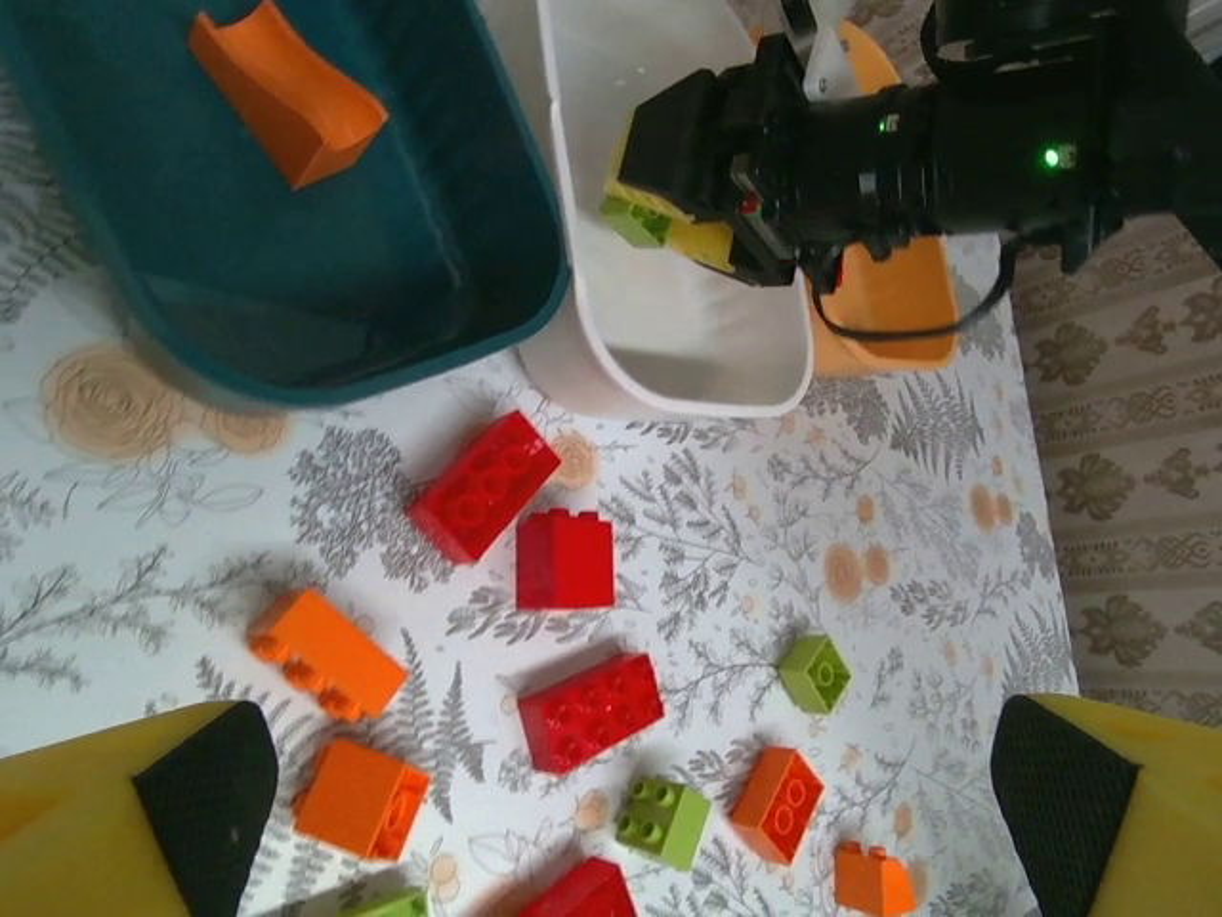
Q1. Would 'it's to the left of the light green lego at (663, 816)' be a correct hint for locating the orange lego at (329, 660) in this photo?
A1. yes

Q2. If a divider were set up midway between the light green lego at (663, 816) and the orange lego at (329, 660), which compartment would the light green lego at (663, 816) end up in, from the camera's view: right or left?
A2. right

